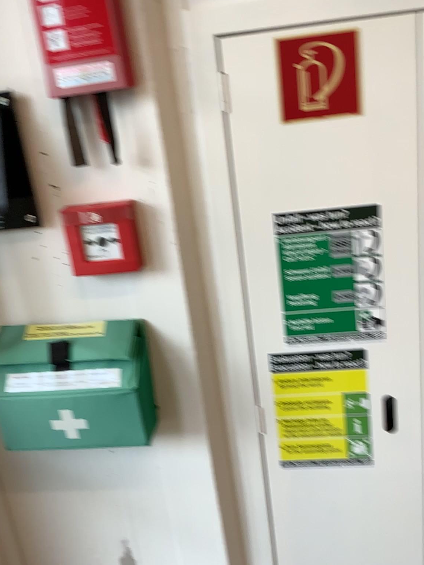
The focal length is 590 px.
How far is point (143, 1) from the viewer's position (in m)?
1.02

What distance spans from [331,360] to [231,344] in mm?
212

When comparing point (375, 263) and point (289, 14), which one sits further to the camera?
point (375, 263)

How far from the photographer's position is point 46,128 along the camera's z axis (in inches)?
43.4

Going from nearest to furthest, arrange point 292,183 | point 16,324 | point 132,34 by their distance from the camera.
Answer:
point 132,34 → point 292,183 → point 16,324

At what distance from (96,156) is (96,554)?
37.3 inches

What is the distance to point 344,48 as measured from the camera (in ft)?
3.39

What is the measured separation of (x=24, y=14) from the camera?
3.39 feet

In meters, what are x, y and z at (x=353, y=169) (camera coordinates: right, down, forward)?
(0.27, -0.21, 1.10)

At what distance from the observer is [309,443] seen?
130 cm

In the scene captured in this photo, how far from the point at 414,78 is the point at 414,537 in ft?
3.30

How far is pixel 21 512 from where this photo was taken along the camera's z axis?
4.60 feet

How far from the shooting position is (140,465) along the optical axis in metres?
1.33

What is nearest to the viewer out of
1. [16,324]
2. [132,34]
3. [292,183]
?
[132,34]

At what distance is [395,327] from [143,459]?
0.62 m

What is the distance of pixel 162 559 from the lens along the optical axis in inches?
55.4

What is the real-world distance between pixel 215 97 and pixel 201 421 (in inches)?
26.2

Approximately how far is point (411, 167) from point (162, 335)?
59cm

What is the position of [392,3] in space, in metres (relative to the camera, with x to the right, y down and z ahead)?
(0.31, -0.48, 1.00)

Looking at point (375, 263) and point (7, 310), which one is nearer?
point (375, 263)

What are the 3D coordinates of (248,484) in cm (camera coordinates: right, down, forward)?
(8, 47, 136)

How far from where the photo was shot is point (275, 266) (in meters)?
1.18

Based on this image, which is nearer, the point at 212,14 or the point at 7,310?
the point at 212,14
